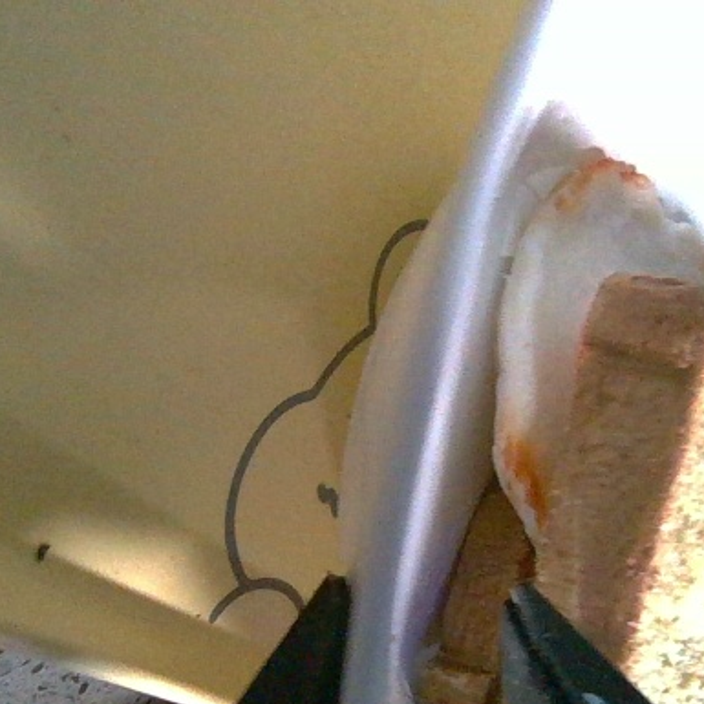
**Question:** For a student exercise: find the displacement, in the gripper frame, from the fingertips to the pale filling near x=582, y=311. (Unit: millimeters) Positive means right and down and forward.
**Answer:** (25, -32, 30)

